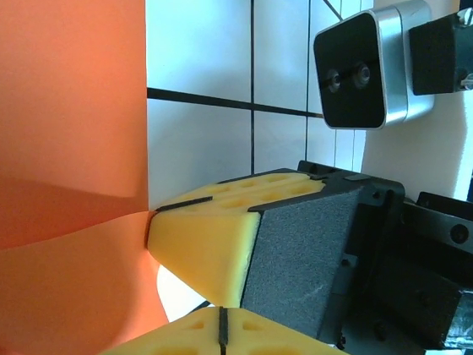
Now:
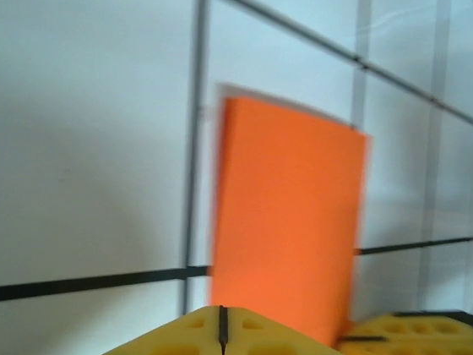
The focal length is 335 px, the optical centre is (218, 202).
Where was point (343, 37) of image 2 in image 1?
out of view
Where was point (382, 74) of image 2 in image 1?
out of view
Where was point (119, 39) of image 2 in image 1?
out of view
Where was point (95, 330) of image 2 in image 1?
out of view
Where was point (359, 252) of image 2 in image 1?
[144, 92]
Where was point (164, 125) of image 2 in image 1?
out of view
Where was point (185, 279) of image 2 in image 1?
out of view
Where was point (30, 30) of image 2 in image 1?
out of view
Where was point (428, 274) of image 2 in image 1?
[260, 145]
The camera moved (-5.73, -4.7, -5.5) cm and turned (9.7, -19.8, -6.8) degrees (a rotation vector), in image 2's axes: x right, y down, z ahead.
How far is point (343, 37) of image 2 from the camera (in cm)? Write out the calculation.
In image 1: out of view, so can't triangulate
Estimated depth: about 16.4 cm
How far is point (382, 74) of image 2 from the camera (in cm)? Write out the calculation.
In image 1: out of view, so can't triangulate
Estimated depth: about 18.9 cm
